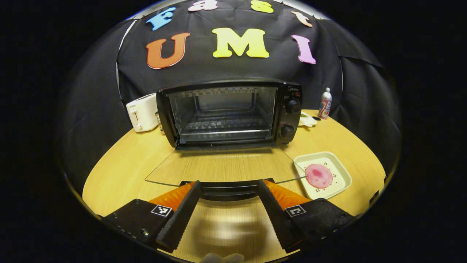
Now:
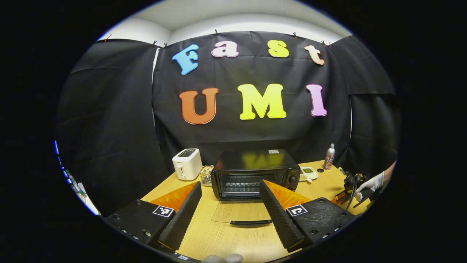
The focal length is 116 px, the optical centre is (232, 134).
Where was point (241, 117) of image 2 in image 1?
[215, 54]
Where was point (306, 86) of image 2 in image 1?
[292, 35]
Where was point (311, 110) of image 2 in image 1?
[298, 55]
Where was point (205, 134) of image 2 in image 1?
[171, 77]
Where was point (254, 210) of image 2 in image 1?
[233, 166]
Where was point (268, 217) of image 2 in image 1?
[259, 177]
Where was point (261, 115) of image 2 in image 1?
[239, 53]
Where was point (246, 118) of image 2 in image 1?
[220, 56]
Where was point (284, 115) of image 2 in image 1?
[266, 55]
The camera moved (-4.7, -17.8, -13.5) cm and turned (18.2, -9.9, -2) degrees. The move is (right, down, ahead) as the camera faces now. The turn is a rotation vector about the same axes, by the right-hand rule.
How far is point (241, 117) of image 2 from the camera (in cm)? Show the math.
In image 1: (215, 54)
Lens distortion: too large to triangulate
Depth ≈ 77.0 cm
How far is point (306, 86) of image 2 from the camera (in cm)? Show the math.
In image 1: (292, 35)
Lens distortion: too large to triangulate
Depth ≈ 67.4 cm
